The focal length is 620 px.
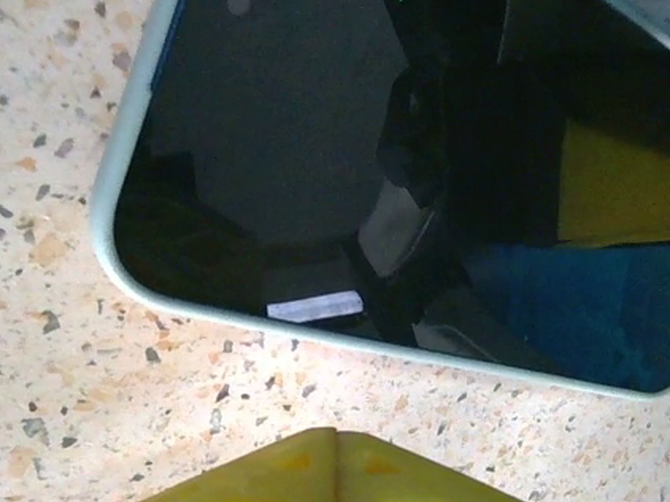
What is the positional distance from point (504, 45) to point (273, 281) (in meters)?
0.06

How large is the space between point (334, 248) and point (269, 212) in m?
0.01

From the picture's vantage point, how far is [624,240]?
0.451ft

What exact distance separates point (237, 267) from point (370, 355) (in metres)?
0.04

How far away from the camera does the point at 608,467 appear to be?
0.17 metres

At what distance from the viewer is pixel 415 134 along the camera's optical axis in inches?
4.30

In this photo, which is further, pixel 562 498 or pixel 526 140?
pixel 562 498

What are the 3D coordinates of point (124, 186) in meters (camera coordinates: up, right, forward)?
(0.009, -0.031, 0.091)

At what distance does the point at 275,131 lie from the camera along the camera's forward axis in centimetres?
9.8

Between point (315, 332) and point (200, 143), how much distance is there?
0.129 feet

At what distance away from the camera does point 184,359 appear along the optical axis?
4.14 inches

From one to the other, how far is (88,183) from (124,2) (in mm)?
26

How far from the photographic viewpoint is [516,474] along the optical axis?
155 mm

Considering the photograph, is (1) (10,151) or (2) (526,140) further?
(2) (526,140)

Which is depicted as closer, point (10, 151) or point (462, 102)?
point (10, 151)

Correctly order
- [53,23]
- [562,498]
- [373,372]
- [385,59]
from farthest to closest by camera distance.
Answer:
1. [562,498]
2. [373,372]
3. [385,59]
4. [53,23]

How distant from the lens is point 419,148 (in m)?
0.11

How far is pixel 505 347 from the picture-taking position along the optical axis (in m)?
0.13

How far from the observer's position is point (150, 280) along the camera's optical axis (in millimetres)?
96

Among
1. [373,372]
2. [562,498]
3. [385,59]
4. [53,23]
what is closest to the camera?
[53,23]

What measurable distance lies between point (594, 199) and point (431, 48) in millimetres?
51

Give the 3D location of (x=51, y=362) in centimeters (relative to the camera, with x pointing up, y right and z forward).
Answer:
(-1.7, -4.4, 9.5)

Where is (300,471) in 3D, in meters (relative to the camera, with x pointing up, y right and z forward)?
(-0.027, -0.004, 0.077)
